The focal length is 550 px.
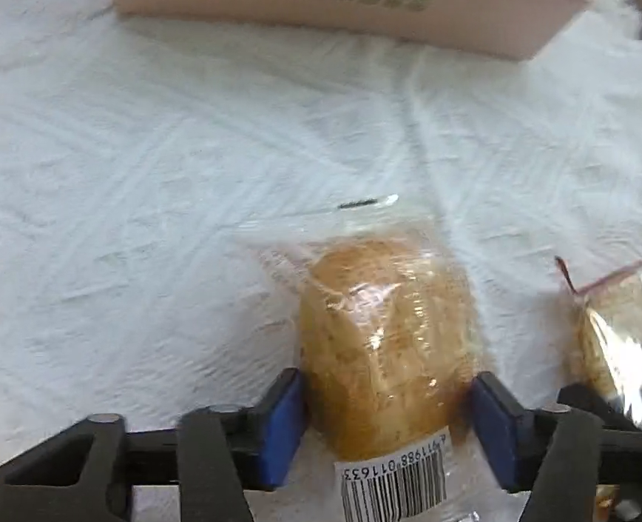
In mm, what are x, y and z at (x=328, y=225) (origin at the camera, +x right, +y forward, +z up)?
(3, 198, 13)

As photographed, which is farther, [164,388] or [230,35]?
[230,35]

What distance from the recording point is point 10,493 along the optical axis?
0.220ft

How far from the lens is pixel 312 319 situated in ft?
0.448

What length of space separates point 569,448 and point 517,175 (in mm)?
176

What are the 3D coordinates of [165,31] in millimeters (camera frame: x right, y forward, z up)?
(-65, 204, 91)

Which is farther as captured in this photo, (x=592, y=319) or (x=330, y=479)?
(x=592, y=319)

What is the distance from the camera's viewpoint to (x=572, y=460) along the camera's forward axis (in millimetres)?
78

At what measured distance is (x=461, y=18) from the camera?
229 millimetres

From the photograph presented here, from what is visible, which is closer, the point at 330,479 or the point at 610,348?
the point at 330,479

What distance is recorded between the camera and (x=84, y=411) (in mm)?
154

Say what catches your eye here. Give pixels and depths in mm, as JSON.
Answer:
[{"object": "wrapped bun", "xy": [384, 332], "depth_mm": 132}, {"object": "cracker pack", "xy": [639, 340], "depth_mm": 204}, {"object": "white tabletop", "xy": [88, 177], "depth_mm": 177}]

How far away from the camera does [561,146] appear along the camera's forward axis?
25.2 centimetres

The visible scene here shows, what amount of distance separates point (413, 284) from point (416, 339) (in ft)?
0.047

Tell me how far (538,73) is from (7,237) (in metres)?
0.259

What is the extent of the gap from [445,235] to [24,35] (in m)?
0.187

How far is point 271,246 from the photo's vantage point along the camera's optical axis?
0.189m

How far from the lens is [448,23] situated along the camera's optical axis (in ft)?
0.759
